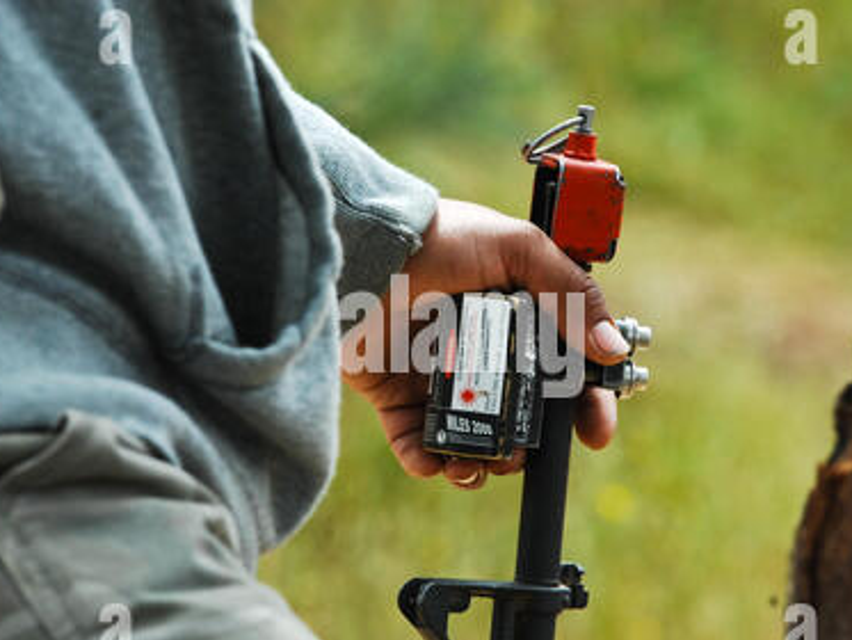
[request] Tell me the width of the red device in the real world. No need to be exact. Tell me briefly.
[reply] The real-world width of the red device is close to 4cm.
[request] What's the real length of the red device, longest dimension? No need to be exact. Tell me briefly.
[reply] A ruler laid along the red device would read about 6cm.
